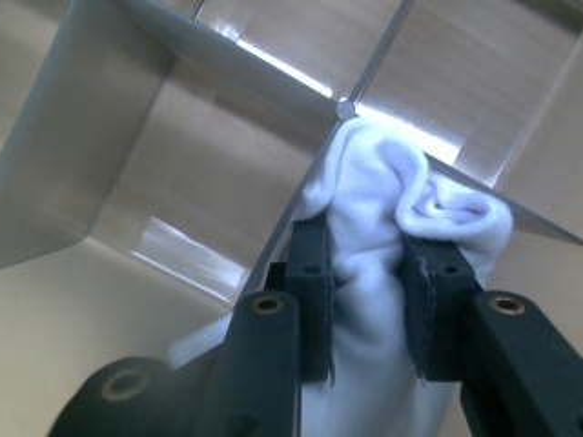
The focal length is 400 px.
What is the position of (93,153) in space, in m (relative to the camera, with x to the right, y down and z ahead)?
(-0.056, -0.018, 0.117)

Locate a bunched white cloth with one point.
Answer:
[379,192]

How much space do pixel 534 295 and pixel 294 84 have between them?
0.241 ft

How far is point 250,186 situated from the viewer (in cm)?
13.4

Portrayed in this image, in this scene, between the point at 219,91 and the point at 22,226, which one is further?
the point at 219,91

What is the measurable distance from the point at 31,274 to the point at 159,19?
2.95 inches

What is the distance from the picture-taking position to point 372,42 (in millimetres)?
125

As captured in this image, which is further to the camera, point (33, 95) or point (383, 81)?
point (383, 81)

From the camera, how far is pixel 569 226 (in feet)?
0.287

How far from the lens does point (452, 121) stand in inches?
4.97

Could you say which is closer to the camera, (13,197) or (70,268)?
(13,197)

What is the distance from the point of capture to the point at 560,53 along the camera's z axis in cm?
12.0

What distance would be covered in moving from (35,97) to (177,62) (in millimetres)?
53

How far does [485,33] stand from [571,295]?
0.289ft

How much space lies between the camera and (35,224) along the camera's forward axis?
0.111m

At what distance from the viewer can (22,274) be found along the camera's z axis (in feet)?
0.362

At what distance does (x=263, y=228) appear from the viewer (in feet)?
0.445

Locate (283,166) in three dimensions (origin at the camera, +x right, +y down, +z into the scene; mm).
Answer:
(-2, -17, 132)
